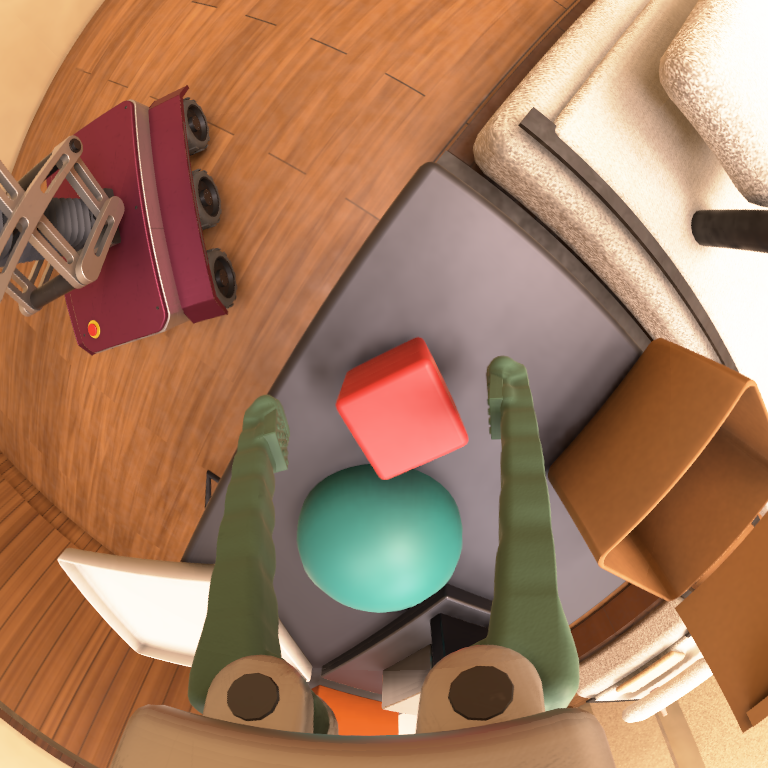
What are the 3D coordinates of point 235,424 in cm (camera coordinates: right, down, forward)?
(-47.8, 13.0, 110.4)

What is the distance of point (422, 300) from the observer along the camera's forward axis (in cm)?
19.9

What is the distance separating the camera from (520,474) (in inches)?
3.51

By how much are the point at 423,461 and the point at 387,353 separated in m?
0.062

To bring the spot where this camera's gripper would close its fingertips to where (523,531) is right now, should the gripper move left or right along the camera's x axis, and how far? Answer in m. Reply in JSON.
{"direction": "right", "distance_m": 0.030}

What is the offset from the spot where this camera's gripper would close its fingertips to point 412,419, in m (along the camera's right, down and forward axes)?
(0.013, 0.010, -0.005)

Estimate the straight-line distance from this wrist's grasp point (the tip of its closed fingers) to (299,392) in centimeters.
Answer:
6.9

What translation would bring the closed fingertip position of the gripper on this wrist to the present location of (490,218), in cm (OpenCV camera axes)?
(5.8, -9.8, 0.8)

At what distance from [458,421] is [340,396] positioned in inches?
2.25

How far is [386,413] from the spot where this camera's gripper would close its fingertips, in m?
0.009

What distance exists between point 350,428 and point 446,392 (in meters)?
0.048

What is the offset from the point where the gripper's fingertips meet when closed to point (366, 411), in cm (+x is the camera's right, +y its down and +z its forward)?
(-0.8, 0.6, -0.6)

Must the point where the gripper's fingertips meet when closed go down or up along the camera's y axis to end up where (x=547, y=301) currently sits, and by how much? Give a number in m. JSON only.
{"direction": "up", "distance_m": 0.056}

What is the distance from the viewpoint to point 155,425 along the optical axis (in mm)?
1117

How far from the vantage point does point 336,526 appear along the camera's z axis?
204 millimetres

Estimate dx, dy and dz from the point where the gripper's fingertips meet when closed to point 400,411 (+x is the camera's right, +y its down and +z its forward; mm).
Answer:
(7, 6, -6)

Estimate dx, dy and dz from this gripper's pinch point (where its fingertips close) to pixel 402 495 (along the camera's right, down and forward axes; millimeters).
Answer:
(11, 60, 39)

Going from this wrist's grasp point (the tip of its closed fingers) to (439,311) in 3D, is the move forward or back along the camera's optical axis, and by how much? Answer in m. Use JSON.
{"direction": "forward", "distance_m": 0.027}

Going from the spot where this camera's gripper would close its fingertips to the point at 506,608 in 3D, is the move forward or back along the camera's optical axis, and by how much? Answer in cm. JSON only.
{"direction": "back", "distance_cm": 12.1}

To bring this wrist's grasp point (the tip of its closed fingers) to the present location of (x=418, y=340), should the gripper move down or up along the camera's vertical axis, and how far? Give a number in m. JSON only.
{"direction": "up", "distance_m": 0.030}
